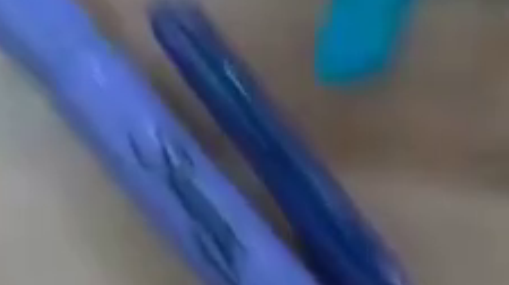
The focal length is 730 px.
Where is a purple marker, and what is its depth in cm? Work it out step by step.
Pixel: (19, 1)
Edge pixels: (123, 184), (184, 131)
Size in the image = √((184 − 123)² + (184 − 131)²) = 81 px
Real size ≈ 1.6 cm
Depth = focal length × real size ÷ size in the image = 730 × 1.6 ÷ 81 = 14.4 cm
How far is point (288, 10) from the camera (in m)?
0.149
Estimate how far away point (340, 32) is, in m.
0.148
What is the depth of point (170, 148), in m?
0.140
